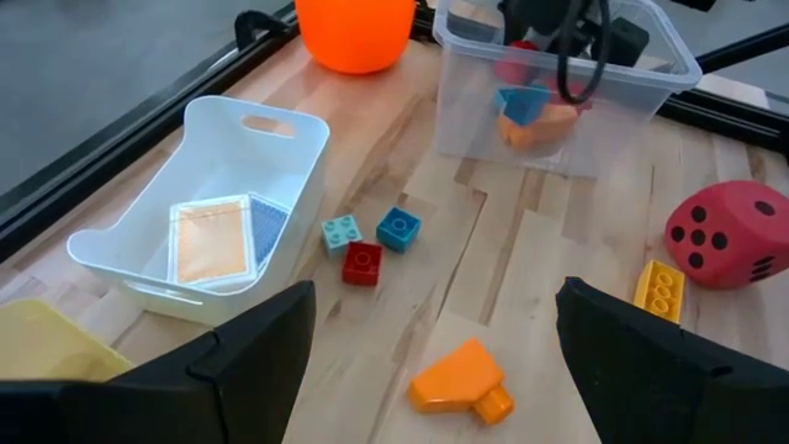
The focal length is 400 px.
### Which side of the pink-red die located at (727, 227) do I put my fingers on to slide it farther from the gripper, left or right, in the camera view?
Left.

### If this photo were cut into a left photo and a right photo, which one, right or left, would the yellow tray located at (51, 350) mostly fit into?
Left.

### To push the pink-red die located at (727, 227) off the farther of the photo's left and right edges, which side of it do I poke, right or left?
Right.

